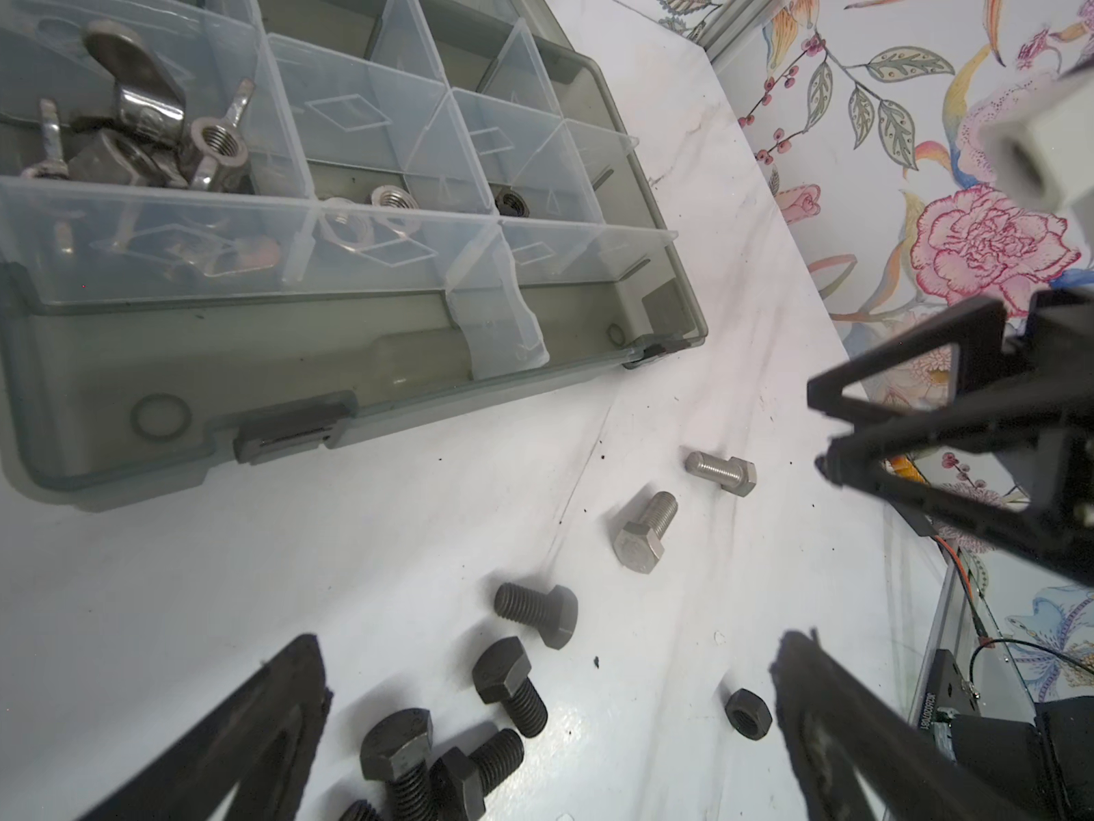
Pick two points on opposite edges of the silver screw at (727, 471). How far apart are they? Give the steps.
True span ≈ 5.2 cm
Edge pixels: (688, 456), (756, 483)
Span in pixels = √((756 − 688)² + (483 − 456)²) = 73 px
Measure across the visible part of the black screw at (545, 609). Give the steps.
True span ≈ 3.5 cm
Edge pixels: (504, 583), (574, 628)
Span in pixels = √((574 − 504)² + (628 − 583)²) = 83 px
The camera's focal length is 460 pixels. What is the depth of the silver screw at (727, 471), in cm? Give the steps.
Depth = focal length × true span ÷ span in pixels = 460 × 5.2 ÷ 73 = 32.8 cm
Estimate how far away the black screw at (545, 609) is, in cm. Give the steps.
Depth = focal length × true span ÷ span in pixels = 460 × 3.5 ÷ 83 = 19.4 cm
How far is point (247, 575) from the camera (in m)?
0.154
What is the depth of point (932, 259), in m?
0.566
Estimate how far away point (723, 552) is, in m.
0.312
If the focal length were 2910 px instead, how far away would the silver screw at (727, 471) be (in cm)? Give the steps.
Depth = focal length × true span ÷ span in pixels = 2910 × 5.2 ÷ 73 = 207.3 cm
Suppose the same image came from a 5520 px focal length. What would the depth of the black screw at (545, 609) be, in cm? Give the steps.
Depth = focal length × true span ÷ span in pixels = 5520 × 3.5 ÷ 83 = 232.8 cm
